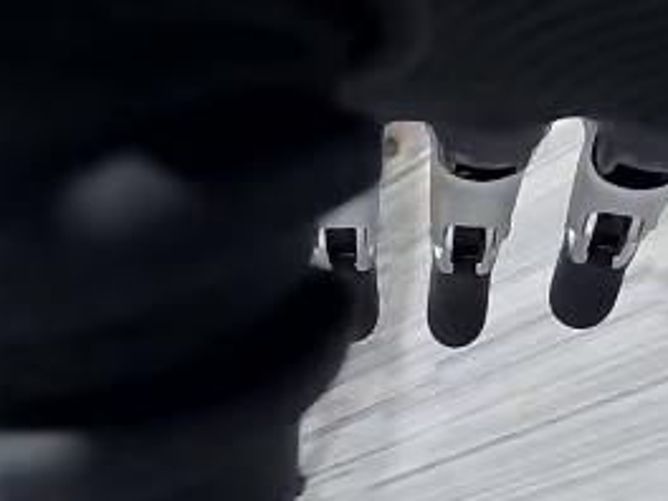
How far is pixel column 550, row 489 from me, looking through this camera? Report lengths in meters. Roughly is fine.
0.77

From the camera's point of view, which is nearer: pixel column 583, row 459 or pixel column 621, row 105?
pixel column 621, row 105

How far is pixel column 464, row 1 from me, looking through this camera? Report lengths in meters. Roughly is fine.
0.07

